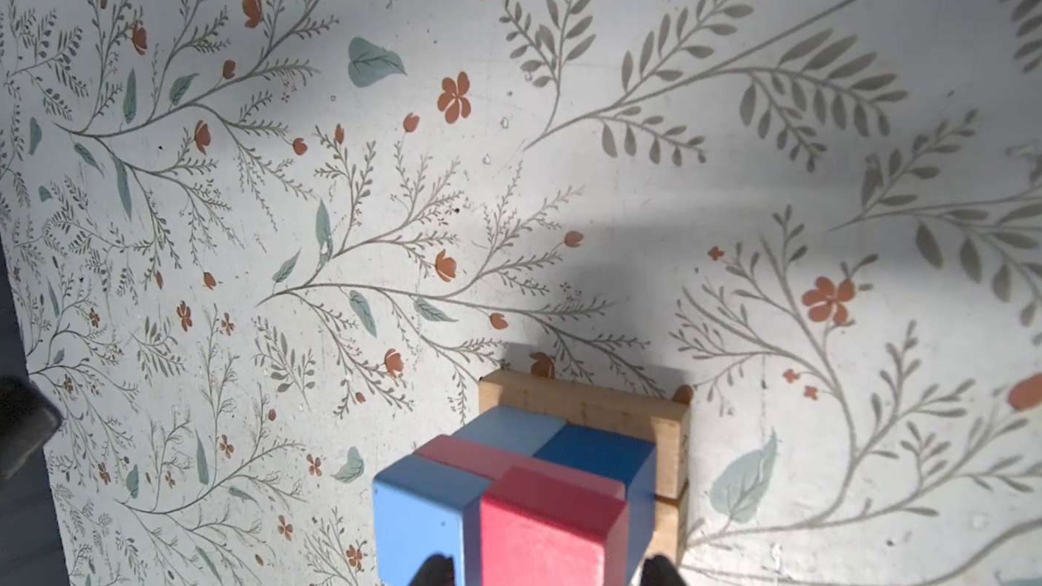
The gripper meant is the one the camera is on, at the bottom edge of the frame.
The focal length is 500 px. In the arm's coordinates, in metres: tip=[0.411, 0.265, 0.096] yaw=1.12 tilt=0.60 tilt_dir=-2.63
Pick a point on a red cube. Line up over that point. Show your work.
Red cube: at (549, 559)
Spot straight below the gripper: (564, 555)
Offset right in the image ≈ -0.004 m
Offset up in the image ≈ -0.002 m
Image right, in the arm's axes = (cos(yaw), sin(yaw)) = (cos(1.12), sin(1.12)) = (0.436, 0.900)
Image up, in the arm's axes = (-sin(yaw), cos(yaw)) = (-0.900, 0.436)
Move = offset right * image right + offset up * image up = -0.004 * (0.436, 0.900) + (-0.002) * (-0.900, 0.436) = (0.000, -0.004) m
Goal = tip + move = (0.411, 0.265) + (0.000, -0.004) = (0.411, 0.261) m
Distance to move = sqrt(0.000^2 + (-0.004)^2) = 0.004 m
Lined up already (within 0.02 m)? 0.004 < 0.02, so yes
